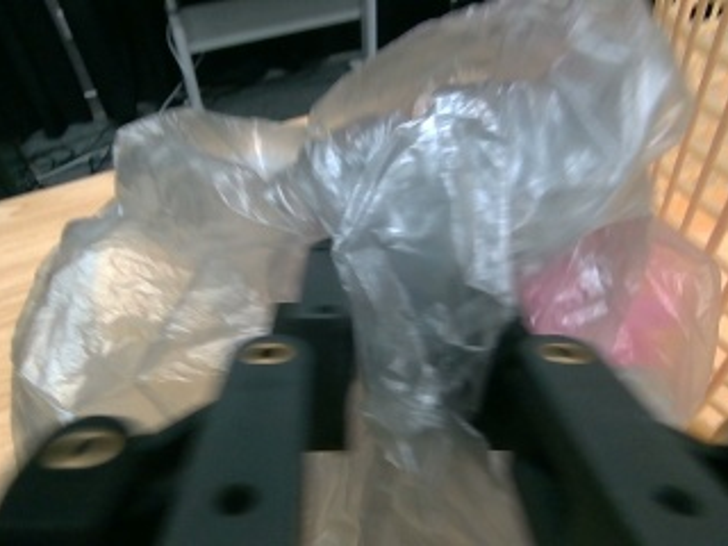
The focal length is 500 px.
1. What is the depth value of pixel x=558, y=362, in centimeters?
7.5
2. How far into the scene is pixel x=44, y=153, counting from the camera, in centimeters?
173.1
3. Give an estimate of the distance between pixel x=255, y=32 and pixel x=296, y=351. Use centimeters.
201.5
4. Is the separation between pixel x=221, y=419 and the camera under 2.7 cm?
no
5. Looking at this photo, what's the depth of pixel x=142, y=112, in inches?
75.6
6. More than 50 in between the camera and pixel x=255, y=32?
yes
